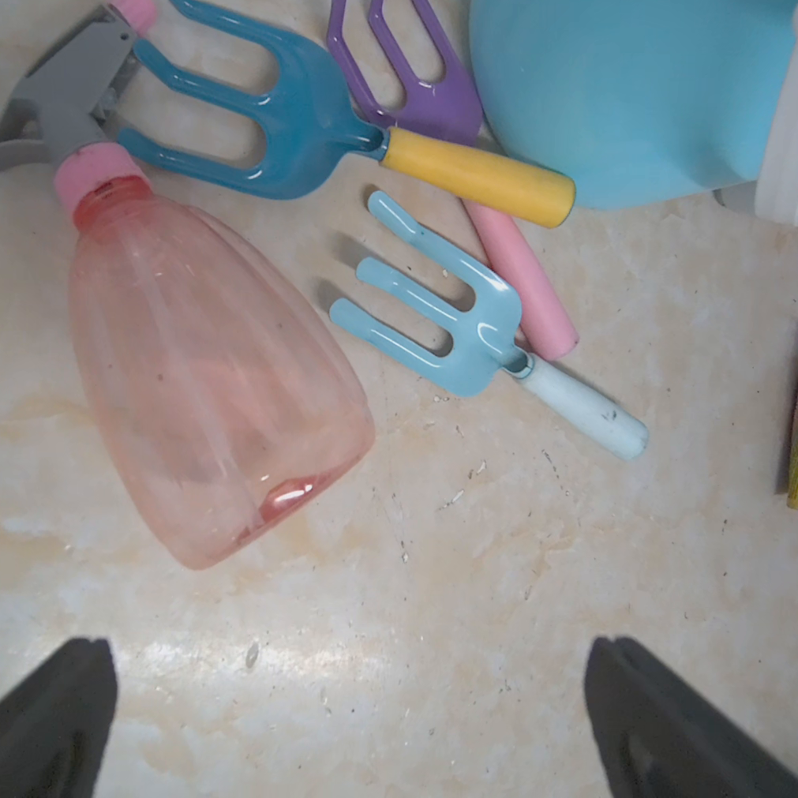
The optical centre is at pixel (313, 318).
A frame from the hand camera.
In the camera frame (x right, y down, z forward), what are the coordinates of the pink spray bottle if the origin is placed at the point where the gripper's fingertips meet? Use inches. -1.5, -1.7, 2.4
Please provide the x, y, z coordinates, in inches, of the purple rake in a frame centered at the closed fingertips of the gripper and aligned with the camera (x right, y down, z forward). 1.7, -6.9, 6.9
